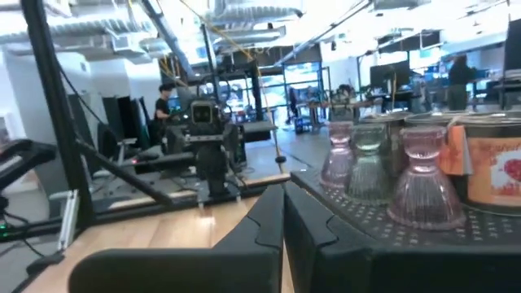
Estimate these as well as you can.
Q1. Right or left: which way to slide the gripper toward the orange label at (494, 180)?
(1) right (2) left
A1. 1

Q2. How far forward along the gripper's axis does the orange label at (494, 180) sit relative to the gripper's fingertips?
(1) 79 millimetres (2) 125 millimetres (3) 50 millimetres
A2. 2

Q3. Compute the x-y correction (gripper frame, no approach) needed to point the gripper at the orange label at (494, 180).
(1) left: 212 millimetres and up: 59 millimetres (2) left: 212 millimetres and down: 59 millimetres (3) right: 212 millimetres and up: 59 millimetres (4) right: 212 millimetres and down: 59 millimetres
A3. 4

